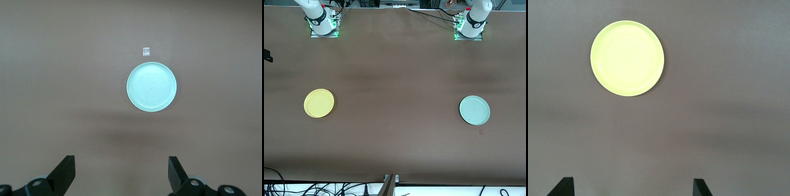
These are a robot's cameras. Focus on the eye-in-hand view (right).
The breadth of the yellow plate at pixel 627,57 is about 18.6 centimetres.
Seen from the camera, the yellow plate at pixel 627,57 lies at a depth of 51.5 centimetres.
